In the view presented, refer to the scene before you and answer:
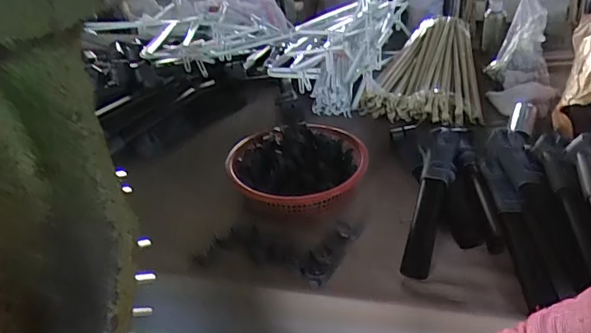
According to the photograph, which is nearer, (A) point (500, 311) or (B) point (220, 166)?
(A) point (500, 311)

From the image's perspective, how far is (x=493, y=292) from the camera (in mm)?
787

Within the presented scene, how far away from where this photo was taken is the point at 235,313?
35.43 inches

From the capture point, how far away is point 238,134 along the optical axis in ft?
4.561

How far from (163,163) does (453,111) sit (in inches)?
31.97

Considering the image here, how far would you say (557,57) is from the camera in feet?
5.017

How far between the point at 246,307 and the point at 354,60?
812 millimetres

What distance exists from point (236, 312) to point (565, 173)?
0.683 meters

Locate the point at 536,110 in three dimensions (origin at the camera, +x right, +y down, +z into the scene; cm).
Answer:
(63.9, -14.7, 124.5)

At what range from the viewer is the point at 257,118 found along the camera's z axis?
146.5cm

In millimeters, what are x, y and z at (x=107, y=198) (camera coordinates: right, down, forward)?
(-73, 13, 183)

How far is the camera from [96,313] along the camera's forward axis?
18.9 cm

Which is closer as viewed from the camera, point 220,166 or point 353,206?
point 353,206

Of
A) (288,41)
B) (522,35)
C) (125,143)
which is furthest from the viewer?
(288,41)

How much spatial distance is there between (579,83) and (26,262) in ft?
3.957

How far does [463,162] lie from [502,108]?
0.446 metres

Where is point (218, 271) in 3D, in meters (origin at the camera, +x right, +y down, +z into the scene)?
(-0.143, 0.195, 0.878)

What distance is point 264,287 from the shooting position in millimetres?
852

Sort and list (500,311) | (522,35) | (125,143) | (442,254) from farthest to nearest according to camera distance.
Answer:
(522,35)
(125,143)
(442,254)
(500,311)

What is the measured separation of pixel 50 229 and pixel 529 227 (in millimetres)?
857

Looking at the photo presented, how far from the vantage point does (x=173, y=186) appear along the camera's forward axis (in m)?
1.167

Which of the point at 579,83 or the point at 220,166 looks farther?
the point at 220,166

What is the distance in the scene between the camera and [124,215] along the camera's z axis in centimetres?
19.2
